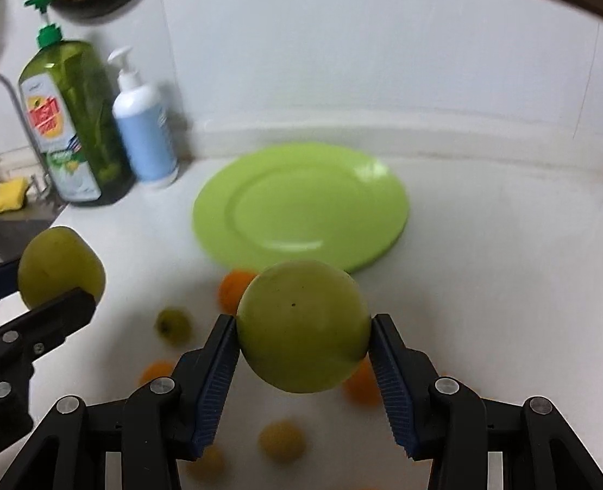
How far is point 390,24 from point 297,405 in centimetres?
39.5

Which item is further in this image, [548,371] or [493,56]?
[493,56]

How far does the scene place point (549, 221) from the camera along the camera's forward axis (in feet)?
1.040

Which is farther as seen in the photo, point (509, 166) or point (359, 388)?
point (509, 166)

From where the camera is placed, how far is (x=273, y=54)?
359 mm

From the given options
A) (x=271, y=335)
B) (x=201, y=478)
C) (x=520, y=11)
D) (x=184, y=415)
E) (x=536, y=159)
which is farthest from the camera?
(x=536, y=159)

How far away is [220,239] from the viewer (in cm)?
30.8

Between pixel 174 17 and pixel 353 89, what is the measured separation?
24.8 cm

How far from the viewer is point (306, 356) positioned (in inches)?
3.92

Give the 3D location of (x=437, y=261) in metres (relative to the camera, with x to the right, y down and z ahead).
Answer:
(0.125, 0.016, 0.291)

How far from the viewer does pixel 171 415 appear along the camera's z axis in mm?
71

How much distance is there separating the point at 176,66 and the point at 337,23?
0.701ft

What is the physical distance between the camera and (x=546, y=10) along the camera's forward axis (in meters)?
0.257

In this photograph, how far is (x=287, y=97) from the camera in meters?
0.400

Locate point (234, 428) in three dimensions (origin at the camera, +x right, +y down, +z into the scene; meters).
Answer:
(-0.044, 0.123, 0.197)

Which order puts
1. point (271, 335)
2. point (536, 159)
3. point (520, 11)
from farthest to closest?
point (536, 159) → point (520, 11) → point (271, 335)

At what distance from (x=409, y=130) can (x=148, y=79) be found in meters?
0.360

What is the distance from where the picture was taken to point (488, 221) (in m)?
0.325

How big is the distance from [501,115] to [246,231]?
372 millimetres

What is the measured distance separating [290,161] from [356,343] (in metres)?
0.328

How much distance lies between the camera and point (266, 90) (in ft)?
1.297

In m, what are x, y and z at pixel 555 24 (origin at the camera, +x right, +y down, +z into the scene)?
(0.330, -0.281, 0.266)

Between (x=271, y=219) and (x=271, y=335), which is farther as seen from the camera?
(x=271, y=219)
